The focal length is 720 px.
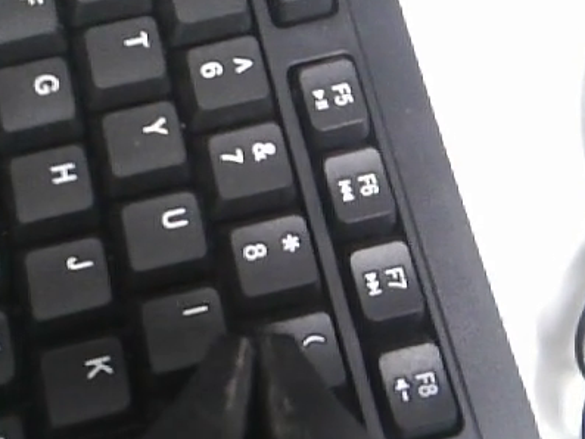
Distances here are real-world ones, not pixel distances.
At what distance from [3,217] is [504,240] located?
0.106m

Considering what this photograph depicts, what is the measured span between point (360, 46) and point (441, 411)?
0.073 metres

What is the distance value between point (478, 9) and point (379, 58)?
0.045 m

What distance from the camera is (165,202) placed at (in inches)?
5.35

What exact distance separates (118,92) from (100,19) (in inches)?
0.66

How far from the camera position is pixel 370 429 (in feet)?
0.427

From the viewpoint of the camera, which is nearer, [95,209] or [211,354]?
[211,354]

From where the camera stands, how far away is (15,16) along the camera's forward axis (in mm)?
144

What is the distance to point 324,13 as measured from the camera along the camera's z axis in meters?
0.151

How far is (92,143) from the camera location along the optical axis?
0.140 meters

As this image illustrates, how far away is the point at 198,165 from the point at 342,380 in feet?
0.159

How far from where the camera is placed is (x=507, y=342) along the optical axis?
13.6 centimetres

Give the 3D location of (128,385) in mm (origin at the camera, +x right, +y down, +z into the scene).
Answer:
(-29, 29, 127)

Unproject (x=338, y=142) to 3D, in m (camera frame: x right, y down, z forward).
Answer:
(0.009, -0.015, 0.142)

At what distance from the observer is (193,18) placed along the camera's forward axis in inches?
5.72

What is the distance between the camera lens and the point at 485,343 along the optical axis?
5.34 inches

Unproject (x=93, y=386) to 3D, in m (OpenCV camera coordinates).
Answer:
(-0.035, 0.030, 0.127)

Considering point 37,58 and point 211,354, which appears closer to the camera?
point 211,354

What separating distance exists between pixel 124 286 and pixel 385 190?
0.052 meters

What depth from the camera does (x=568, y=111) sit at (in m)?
0.175
